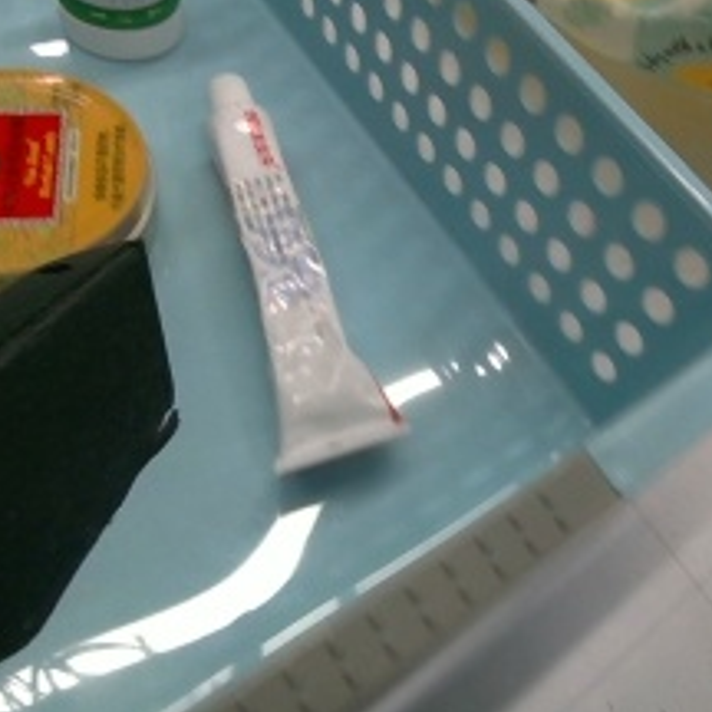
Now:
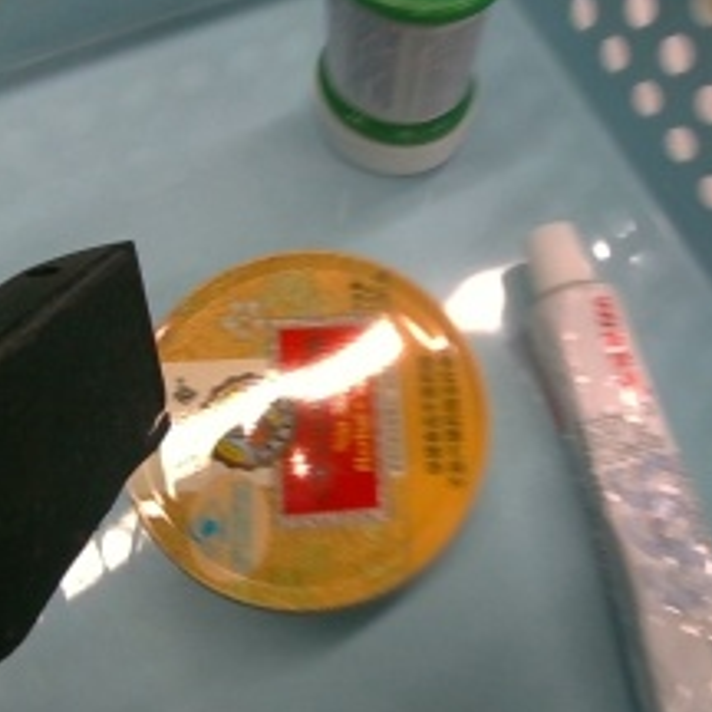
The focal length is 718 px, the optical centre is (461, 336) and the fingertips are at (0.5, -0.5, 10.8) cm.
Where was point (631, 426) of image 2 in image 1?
[266, 188]
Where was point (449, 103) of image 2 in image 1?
out of view
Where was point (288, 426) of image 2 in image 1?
out of view
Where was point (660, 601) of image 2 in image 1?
[276, 293]
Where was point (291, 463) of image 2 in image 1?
out of view
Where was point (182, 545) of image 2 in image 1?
out of view
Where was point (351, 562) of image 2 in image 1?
[25, 247]
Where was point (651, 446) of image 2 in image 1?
[279, 200]
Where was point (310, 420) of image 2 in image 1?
[7, 166]
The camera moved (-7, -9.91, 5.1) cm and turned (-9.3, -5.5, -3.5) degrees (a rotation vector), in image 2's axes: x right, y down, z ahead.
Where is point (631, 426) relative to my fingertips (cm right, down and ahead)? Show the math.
Match in image 1: (266, 188)
Lens distortion: small
With the camera's turn undone = (266, 188) rotated by (9.3, 5.5, 3.5) degrees = (344, 56)
Shift in y = 56 - 426 = -370 px
Pixels from centre = 56 - 336 = -280 px
Depth = (focal length · move down - pixels from centre · move ahead) / shift = (718 · (-9.91) - (-280) · 5.1) / (-370) = (-7115.38 - (-1428)) / (-370) = -5687.38 / (-370) = 15.4 cm
Right of the camera = (x - centre x) · depth / focal length = (631 - 461) · 15.4 / 718 = 3.6 cm
Down from the camera = (y - centre y) · depth / focal length = (426 - 336) · 15.4 / 718 = 1.9 cm
Offset = (right, down, depth) - fingertips = (3.6, 1.9, 15.4) - (0.5, -0.5, 10.8) = (3.1, 2.4, 4.6) cm
If I closed now, would that point be between the fingertips? no
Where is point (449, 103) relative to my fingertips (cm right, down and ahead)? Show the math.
Match in image 1: out of view, so can't triangulate
Estimated depth ≈ 17.2 cm
Right of the camera = (x - centre x) · depth / focal length = (449 - 461) · 17.2 / 718 = -0.3 cm
Down from the camera = (y - centre y) · depth / focal length = (103 - 336) · 17.2 / 718 = -5.6 cm
Offset = (right, down, depth) - fingertips = (-0.3, -5.6, 17.2) - (0.5, -0.5, 10.8) = (-0.8, -5.1, 6.4) cm
If I closed now, would that point be between the fingertips? no
